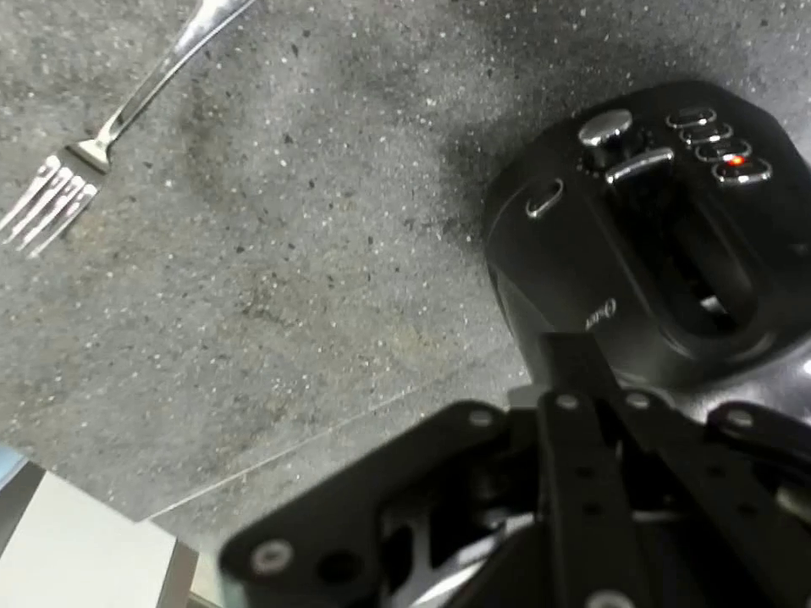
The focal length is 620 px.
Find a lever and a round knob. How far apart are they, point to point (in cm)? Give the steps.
Lever: pixel (638, 166), depth ≈ 26.7 cm
Round knob: pixel (606, 127), depth ≈ 27.4 cm
Offset in the image plane ≈ 2.2 cm
Depth offset = 27.4 − 26.7 = 0.7 cm
Total distance = √(offset in the image plane² + depth offset²) = √(2.2² + 0.7²) = 2.3 cm
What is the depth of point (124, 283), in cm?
35.1
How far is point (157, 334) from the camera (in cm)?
37.6
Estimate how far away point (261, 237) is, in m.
0.344
